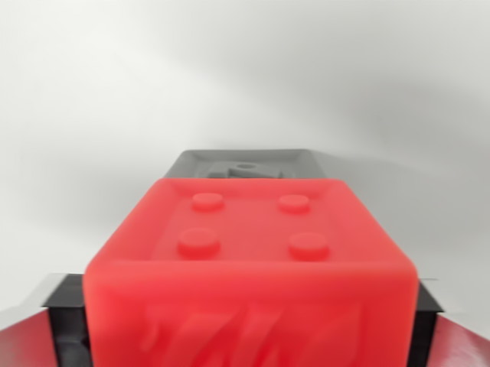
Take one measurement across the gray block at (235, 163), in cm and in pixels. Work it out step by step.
Actual size ≈ 6.0 cm
Edge pixels: (174, 163), (318, 163)
Size in the image = 318 − 174 = 144 px
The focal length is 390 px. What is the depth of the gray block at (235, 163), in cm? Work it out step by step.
Depth = focal length × actual size / size in the image = 390 × 6.0 / 144 = 16.2 cm
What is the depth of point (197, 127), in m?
0.163
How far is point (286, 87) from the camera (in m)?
0.158
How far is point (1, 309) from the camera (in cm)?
18.9
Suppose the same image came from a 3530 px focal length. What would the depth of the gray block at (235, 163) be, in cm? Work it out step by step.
Depth = focal length × actual size / size in the image = 3530 × 6.0 / 144 = 147.1 cm
